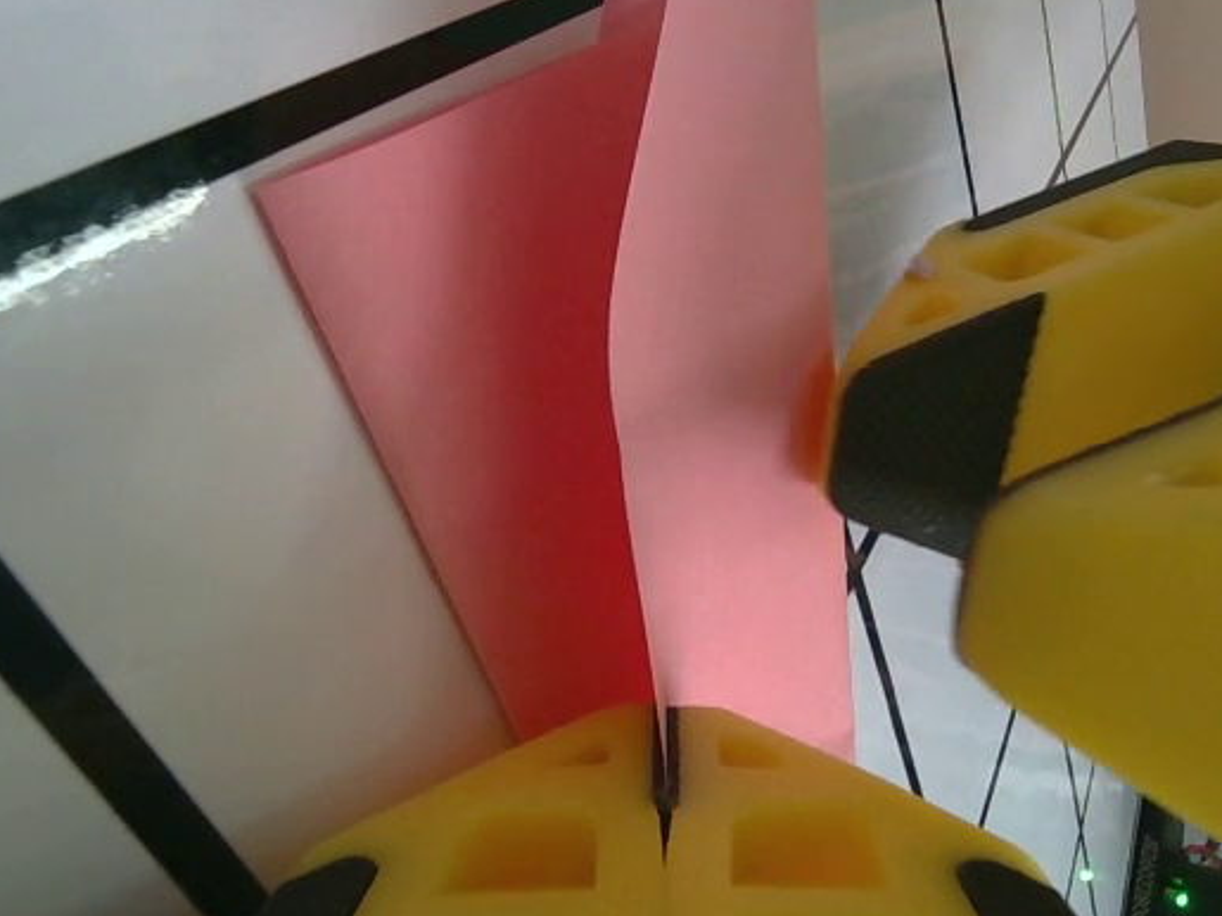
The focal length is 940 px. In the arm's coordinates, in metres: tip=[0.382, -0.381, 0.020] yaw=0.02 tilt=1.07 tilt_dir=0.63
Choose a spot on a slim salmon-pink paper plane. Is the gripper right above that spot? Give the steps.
Slim salmon-pink paper plane: pixel (565, 285)
Going straight down, the gripper lands at: (667, 753)
Offset right in the picture ≈ -0.006 m
Offset up in the picture ≈ 0.047 m
Picture right, in the arm's axes = (cos(yaw), sin(yaw)) = (cos(0.02), sin(0.02)) = (1.000, 0.020)
Picture up, in the arm's axes = (-sin(yaw), cos(yaw)) = (-0.020, 1.000)
Move = offset right × picture right + offset up × picture up = -0.006 × (1.000, 0.020) + 0.047 × (-0.020, 1.000) = (-0.007, 0.047) m
Target = tip + move = (0.382, -0.381) + (-0.007, 0.047) = (0.375, -0.334) m
Distance to move = √((-0.007)² + 0.047²) = 0.048 m
Lined up (within 0.02 m)? 0.048 ≥ 0.02, so no
